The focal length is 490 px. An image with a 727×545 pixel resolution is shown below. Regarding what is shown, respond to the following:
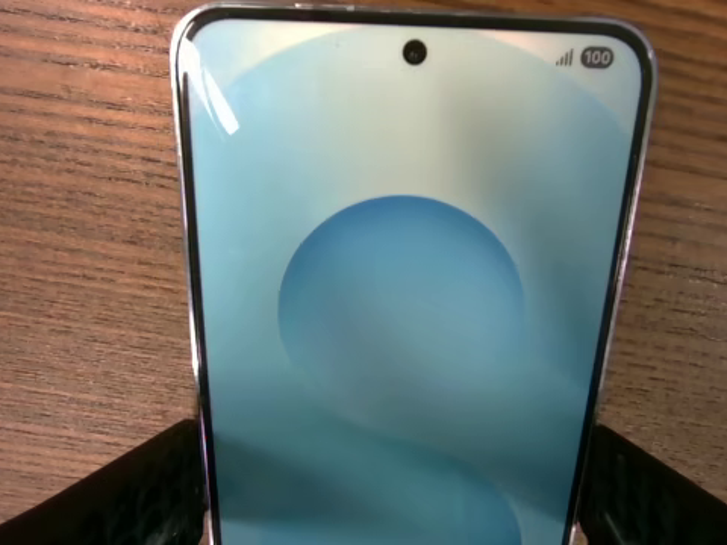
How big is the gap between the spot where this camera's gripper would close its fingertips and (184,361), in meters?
0.043

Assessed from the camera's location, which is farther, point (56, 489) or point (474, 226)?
point (56, 489)

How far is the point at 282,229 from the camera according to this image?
0.078 metres

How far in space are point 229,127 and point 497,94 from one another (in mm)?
40

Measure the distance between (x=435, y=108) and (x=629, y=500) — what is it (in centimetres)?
6.8

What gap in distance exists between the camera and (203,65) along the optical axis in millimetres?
73

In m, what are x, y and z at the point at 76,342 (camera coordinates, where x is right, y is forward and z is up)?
(-0.054, 0.096, -0.013)

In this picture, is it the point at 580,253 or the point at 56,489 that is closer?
the point at 580,253

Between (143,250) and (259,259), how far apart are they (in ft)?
0.081

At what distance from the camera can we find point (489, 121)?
0.235ft

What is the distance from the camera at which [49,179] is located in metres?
0.088

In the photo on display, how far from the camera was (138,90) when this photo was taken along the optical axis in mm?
83

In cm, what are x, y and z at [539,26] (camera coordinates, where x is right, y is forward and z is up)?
(2.6, 7.0, 3.6)

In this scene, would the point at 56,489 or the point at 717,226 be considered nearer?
the point at 717,226

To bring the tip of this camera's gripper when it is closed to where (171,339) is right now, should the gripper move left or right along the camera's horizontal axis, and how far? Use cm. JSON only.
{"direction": "left", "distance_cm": 4.2}

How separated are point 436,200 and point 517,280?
1.9cm

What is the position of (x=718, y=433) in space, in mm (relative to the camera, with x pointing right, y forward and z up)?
(71, 92, -32)

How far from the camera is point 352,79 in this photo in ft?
0.235

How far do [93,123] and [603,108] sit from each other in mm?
82

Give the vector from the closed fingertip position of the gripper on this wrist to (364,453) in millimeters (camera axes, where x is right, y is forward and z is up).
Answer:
(-6, -7, 2)

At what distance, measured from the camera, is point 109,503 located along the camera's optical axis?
0.067m

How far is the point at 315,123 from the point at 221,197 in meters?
0.019

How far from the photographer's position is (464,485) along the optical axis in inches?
3.49

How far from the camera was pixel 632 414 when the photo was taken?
0.302ft
